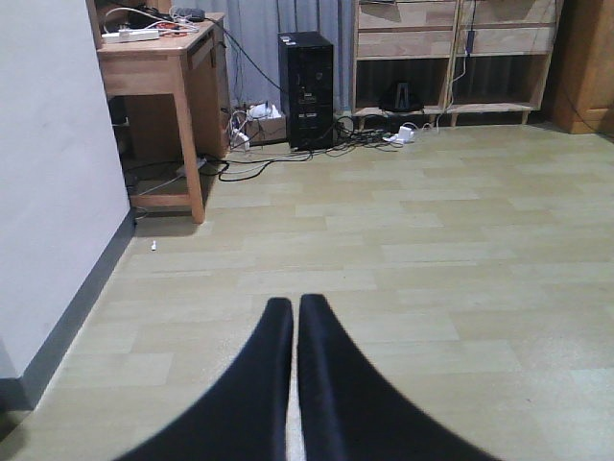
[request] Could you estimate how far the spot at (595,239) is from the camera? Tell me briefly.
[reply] The spot at (595,239) sits about 1.86 m away.
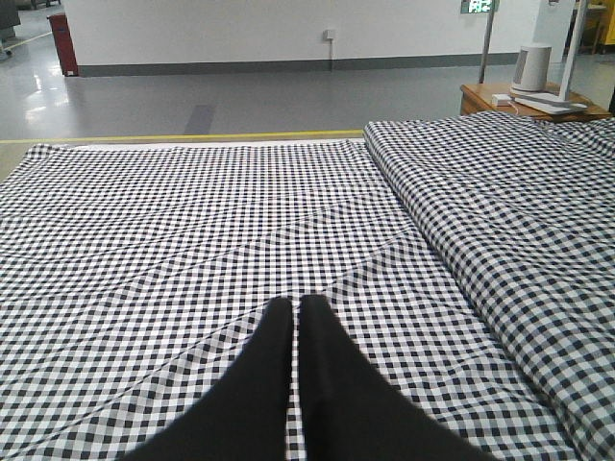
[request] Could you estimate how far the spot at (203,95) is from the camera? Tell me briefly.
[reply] The spot at (203,95) sits about 4.12 m away.
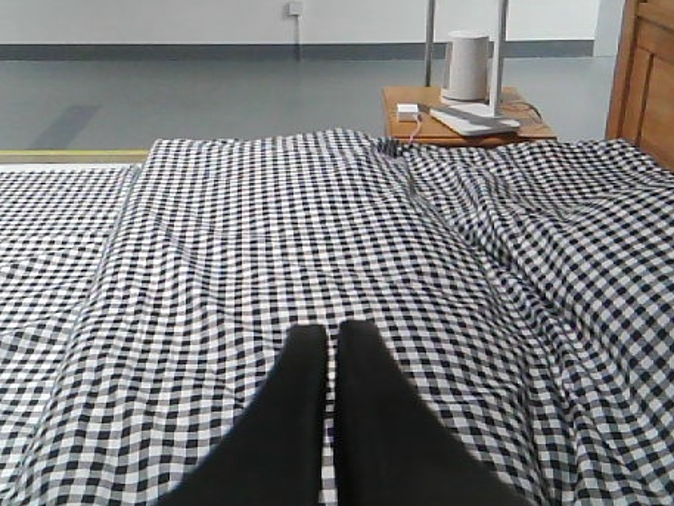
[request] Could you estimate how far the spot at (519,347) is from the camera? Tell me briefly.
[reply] The spot at (519,347) sits about 0.87 m away.
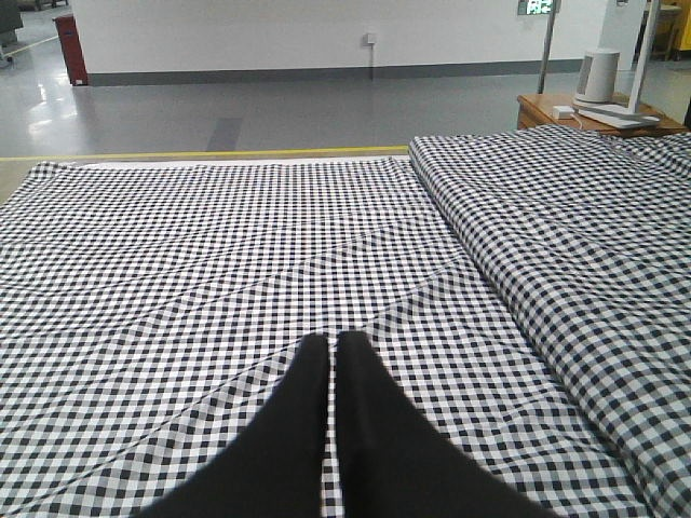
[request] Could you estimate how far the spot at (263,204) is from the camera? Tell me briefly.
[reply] The spot at (263,204) sits about 1.26 m away.
